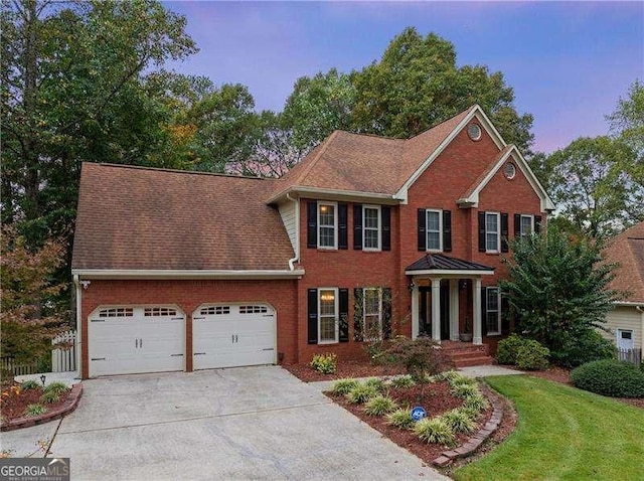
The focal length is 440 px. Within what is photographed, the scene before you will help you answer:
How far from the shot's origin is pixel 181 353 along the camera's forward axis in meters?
13.2

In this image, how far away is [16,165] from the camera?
61.2ft

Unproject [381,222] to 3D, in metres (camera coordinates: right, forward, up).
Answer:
(2.15, 15.70, 0.63)

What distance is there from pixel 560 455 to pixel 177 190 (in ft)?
44.4

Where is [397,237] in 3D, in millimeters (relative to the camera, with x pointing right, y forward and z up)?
(2731, 15719, 90)

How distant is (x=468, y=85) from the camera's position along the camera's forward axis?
26719mm

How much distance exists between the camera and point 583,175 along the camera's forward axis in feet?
115

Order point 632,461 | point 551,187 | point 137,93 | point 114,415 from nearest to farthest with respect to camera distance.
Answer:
point 632,461, point 114,415, point 137,93, point 551,187

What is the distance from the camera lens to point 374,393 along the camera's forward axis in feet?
32.5

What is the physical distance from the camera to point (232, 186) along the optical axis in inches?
663

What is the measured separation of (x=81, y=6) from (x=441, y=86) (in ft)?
62.2

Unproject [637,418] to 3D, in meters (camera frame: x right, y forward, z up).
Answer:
(7.00, 9.70, -3.94)

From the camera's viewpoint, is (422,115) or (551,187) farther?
(551,187)

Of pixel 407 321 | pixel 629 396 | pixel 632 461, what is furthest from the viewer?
pixel 407 321

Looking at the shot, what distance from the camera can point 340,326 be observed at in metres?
14.7

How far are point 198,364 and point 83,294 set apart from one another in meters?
3.86

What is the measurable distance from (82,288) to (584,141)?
36.4 meters

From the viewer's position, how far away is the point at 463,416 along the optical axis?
824 centimetres

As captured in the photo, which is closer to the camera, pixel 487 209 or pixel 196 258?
pixel 196 258

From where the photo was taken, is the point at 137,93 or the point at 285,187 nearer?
the point at 285,187

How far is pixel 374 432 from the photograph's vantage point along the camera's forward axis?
8195 mm

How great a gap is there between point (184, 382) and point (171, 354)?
1.59m

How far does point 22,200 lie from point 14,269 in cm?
1138
